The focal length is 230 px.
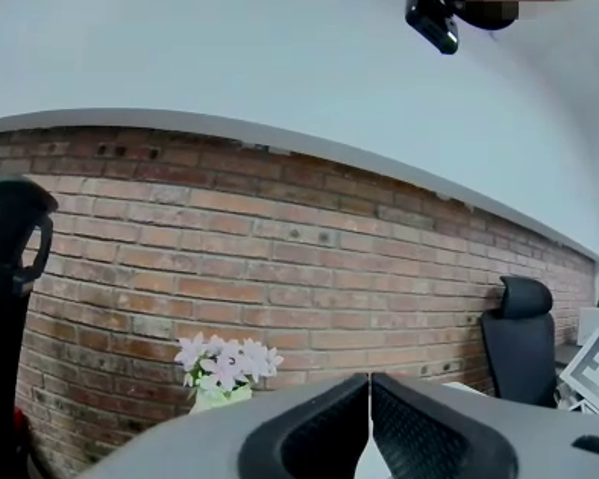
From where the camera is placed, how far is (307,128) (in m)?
0.574

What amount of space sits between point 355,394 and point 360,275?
1.988 feet

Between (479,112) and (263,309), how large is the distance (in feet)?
3.705

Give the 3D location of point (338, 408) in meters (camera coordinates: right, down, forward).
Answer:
(0.012, 0.067, 0.076)

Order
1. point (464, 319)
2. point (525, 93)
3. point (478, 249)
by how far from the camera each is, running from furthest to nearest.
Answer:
point (525, 93), point (478, 249), point (464, 319)

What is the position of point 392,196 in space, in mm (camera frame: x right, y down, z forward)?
(309, -155, 734)

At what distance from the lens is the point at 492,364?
53.2cm

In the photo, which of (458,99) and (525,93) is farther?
(525,93)

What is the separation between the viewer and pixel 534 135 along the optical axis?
79.5 centimetres

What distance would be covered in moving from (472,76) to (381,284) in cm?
107.6

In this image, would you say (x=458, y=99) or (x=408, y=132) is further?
(x=458, y=99)

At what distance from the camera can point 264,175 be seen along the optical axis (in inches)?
27.02

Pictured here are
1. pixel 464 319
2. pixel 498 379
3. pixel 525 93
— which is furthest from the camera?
pixel 525 93

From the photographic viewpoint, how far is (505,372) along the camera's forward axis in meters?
0.511

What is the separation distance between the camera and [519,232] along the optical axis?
819 mm

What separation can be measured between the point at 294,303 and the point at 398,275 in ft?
1.124

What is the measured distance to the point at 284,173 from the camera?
69.6 cm

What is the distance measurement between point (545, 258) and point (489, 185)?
798 mm

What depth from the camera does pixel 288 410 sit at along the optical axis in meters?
0.072

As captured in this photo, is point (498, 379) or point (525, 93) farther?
point (525, 93)

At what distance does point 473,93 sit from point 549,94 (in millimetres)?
1331

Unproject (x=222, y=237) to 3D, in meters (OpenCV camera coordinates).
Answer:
(-0.210, -0.008, 0.639)

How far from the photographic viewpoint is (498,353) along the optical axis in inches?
21.42
